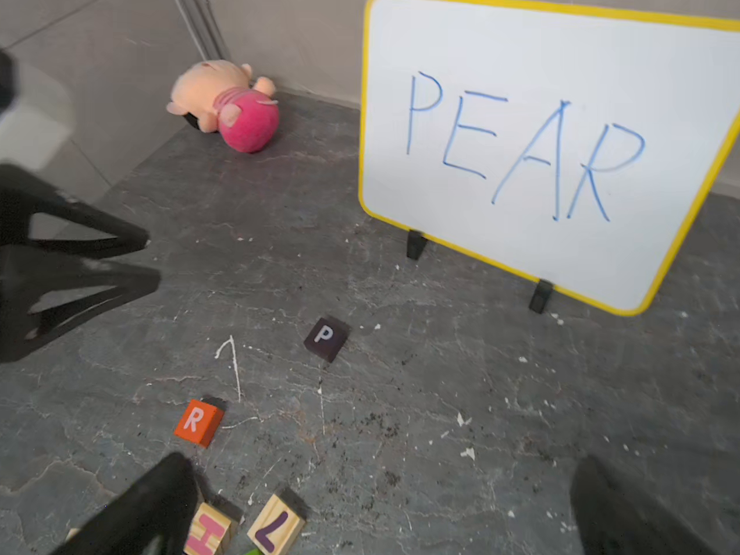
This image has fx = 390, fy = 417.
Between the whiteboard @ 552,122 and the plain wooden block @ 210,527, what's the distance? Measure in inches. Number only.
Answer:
15.5
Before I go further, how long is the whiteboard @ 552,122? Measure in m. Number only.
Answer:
0.302
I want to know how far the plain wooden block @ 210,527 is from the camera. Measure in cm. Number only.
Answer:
29.4
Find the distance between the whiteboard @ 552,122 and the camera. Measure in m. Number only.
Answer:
0.312
